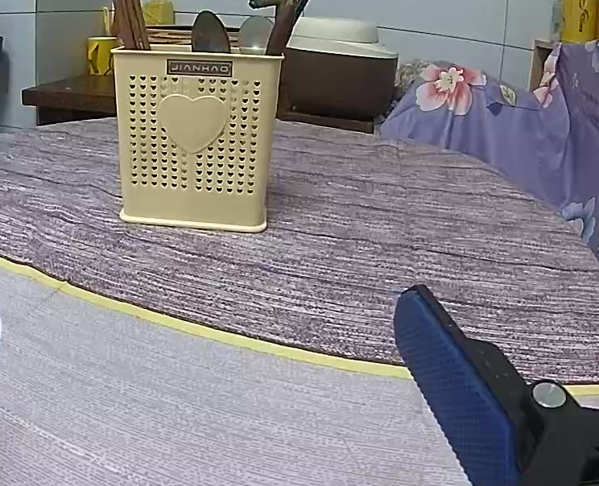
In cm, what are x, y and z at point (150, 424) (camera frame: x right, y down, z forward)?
(-6.8, 9.2, 22.6)

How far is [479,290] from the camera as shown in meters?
0.38

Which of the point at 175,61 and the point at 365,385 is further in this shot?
the point at 175,61

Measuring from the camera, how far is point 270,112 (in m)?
0.39

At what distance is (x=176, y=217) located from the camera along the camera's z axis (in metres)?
0.43

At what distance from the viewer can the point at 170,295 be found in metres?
0.33

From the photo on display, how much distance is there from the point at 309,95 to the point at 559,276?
0.64 meters

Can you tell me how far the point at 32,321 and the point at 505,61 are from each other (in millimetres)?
1369

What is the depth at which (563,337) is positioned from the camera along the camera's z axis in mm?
319

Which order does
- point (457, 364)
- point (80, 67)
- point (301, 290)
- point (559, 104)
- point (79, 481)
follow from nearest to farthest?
point (457, 364) → point (79, 481) → point (301, 290) → point (559, 104) → point (80, 67)

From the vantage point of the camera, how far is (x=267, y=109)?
38.9 centimetres

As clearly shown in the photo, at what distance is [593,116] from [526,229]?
611 mm

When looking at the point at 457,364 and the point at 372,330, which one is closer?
the point at 457,364

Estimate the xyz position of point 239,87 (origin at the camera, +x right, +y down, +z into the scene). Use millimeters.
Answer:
(-46, -123, 377)

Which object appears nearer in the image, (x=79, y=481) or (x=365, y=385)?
(x=79, y=481)

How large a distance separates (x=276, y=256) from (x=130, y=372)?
6.83 inches

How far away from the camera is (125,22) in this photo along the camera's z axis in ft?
1.28

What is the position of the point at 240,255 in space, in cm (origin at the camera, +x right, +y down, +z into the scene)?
(-4.7, 1.0, 39.7)

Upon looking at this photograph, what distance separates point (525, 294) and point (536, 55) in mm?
1141

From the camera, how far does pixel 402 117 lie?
3.015 ft

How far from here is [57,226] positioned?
39.8 cm

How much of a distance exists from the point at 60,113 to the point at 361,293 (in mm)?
939

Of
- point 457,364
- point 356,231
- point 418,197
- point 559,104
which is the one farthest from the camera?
point 559,104
